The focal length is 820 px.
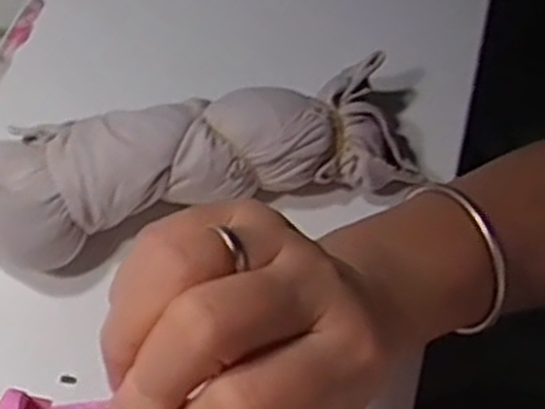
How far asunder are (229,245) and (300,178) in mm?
182

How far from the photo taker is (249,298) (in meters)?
0.207

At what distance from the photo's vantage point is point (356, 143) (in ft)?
1.319

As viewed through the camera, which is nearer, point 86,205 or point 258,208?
point 258,208

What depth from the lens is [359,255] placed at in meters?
0.301

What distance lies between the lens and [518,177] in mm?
358

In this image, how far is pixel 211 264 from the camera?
0.214 meters

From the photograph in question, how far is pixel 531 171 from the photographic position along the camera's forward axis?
364 millimetres

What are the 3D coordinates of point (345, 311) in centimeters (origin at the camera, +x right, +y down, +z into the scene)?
(2.0, 2.9, 22.6)

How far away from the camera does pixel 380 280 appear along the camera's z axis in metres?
0.300

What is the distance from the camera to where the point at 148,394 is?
0.209 m

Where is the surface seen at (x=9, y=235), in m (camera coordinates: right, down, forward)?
(-0.113, 0.014, 0.348)

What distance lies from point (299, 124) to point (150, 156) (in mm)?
74

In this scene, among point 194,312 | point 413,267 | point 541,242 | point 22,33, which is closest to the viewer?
point 194,312

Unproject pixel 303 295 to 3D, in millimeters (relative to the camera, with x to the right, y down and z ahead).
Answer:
(8, 24, 221)

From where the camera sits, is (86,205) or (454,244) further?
(86,205)

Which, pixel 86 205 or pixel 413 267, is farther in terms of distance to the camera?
pixel 86 205

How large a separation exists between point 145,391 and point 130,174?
0.558 ft

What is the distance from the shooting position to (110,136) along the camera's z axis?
365 millimetres

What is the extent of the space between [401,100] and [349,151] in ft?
0.259

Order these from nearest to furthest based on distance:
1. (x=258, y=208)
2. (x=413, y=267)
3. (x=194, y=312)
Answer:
(x=194, y=312), (x=258, y=208), (x=413, y=267)

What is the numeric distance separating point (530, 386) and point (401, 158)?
0.839 feet

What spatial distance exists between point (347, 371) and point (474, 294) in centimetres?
12.3
